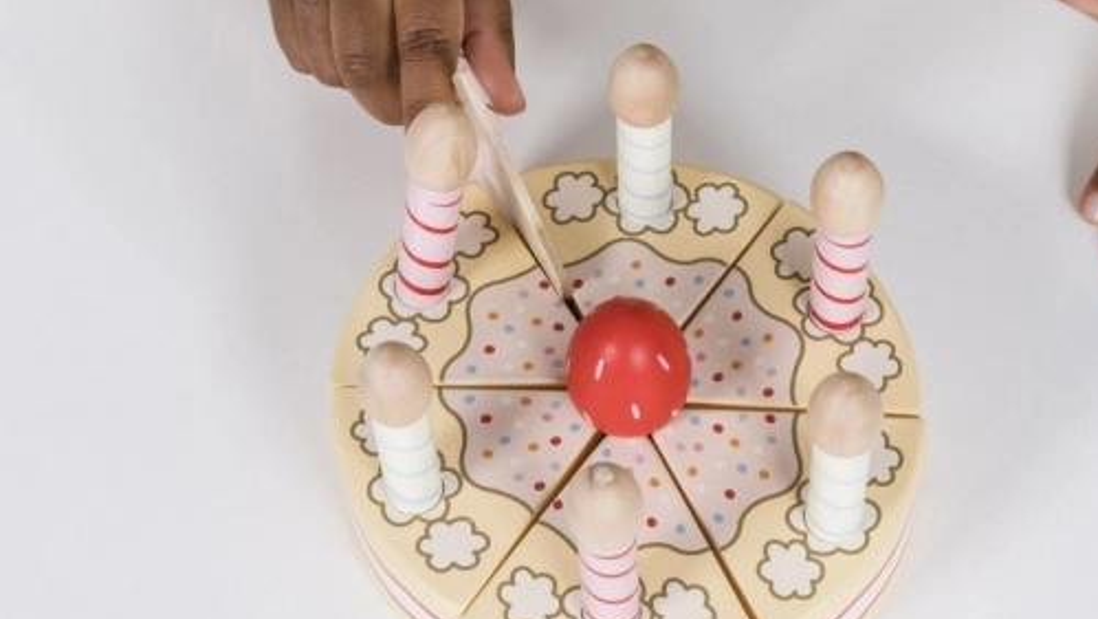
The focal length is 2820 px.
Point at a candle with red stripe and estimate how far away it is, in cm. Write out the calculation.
Position in the image: (432, 203)
Edge pixels: (416, 309), (447, 104)
Span in the image = sqrt((447 - 416)**2 + (309 - 104)**2) = 207 px
Real span ~ 6.1 cm
Distance from the camera = focal length * real span / span in the image = 2820 * 6.1 / 207 = 83.1 cm
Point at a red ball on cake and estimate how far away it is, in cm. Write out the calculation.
Position in the image: (628, 366)
Edge pixels: (623, 296), (630, 435)
Span in the image = sqrt((630 - 623)**2 + (435 - 296)**2) = 139 px
Real span ~ 4.0 cm
Distance from the camera = focal length * real span / span in the image = 2820 * 4.0 / 139 = 81.2 cm
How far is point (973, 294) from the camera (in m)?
0.897
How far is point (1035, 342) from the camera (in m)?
0.887
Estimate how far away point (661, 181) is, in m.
0.874
